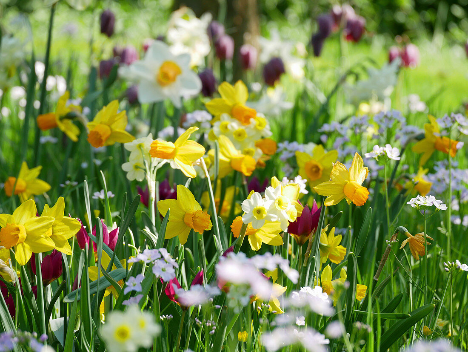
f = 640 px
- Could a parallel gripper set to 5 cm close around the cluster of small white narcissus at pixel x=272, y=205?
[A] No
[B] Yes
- A
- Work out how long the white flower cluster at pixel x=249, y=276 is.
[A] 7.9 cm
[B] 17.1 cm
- A
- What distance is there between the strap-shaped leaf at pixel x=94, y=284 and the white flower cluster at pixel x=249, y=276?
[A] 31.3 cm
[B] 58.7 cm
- A
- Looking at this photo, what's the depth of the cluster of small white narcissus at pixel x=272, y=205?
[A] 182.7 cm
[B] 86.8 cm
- B
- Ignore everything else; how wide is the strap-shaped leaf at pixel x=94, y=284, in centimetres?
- 1.6 cm.
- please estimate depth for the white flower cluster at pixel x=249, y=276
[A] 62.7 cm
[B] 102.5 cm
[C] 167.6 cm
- A
